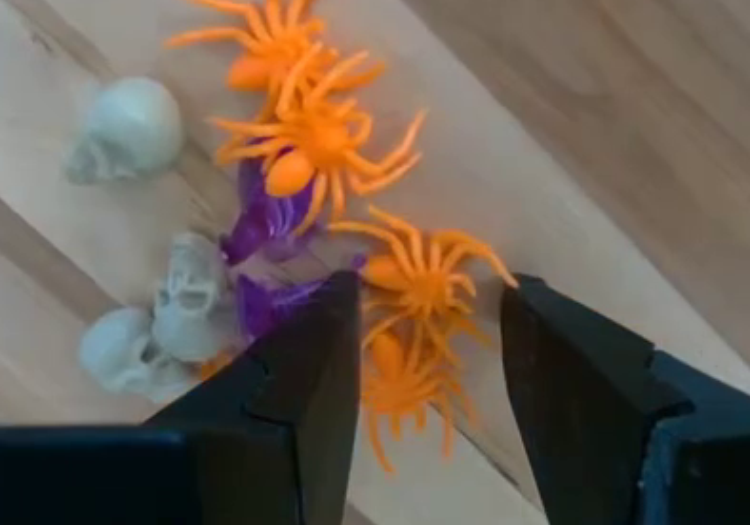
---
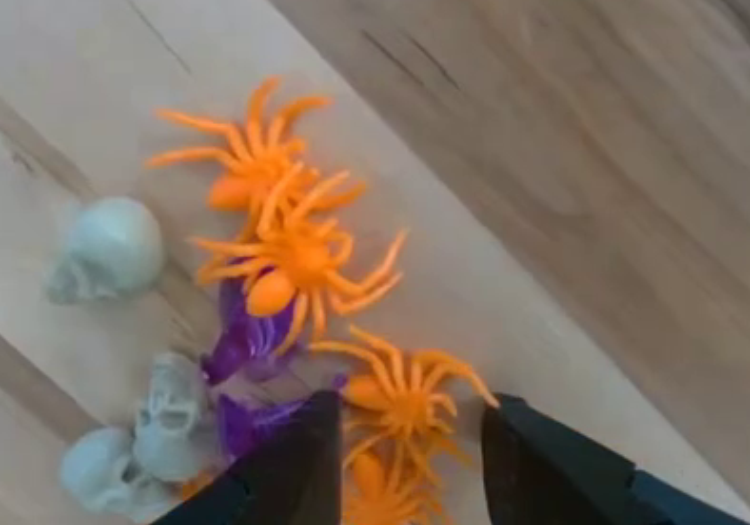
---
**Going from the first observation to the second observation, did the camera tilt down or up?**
up

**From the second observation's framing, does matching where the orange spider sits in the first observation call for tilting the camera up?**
no

